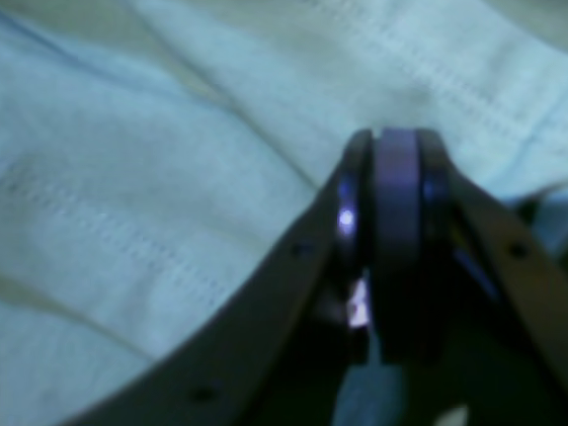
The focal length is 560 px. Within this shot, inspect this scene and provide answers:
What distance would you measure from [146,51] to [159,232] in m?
0.042

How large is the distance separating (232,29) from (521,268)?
85 mm

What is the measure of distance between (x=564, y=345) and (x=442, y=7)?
0.082 m

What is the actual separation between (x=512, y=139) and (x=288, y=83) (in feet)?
0.168

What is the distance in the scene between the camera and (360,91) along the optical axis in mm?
121

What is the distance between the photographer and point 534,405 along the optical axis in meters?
0.064

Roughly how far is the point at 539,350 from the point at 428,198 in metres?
0.037

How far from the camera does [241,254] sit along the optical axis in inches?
5.02

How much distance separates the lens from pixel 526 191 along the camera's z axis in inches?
4.40

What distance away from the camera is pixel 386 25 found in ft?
0.389

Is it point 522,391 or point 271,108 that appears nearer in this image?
point 522,391

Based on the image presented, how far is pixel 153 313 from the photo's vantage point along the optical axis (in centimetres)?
13.0

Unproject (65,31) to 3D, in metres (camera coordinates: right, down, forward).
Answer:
(-0.049, -0.042, 0.139)

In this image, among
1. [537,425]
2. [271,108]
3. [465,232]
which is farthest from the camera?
[271,108]

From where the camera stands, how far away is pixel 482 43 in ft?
0.375

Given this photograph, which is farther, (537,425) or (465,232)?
(465,232)

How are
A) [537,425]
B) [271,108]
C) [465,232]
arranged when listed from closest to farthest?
[537,425], [465,232], [271,108]

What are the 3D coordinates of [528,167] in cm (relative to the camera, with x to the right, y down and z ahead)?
(5.3, -1.0, 11.2)

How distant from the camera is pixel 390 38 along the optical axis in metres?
0.119

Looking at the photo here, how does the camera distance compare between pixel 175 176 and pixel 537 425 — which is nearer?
pixel 537 425

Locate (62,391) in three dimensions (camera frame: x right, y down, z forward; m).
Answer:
(-0.046, 0.038, 0.135)

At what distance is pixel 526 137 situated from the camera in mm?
113

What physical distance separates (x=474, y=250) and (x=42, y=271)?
0.096 metres
